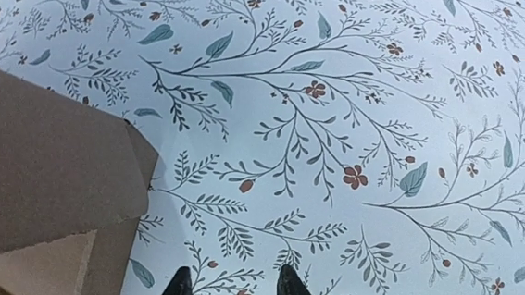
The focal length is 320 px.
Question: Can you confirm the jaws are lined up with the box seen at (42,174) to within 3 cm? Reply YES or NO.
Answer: NO

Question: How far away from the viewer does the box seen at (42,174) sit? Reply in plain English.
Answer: Looks like 9.1 cm.

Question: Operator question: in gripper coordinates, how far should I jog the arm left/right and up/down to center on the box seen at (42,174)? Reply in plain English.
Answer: Go 6.3 cm to the left and 3.1 cm up.

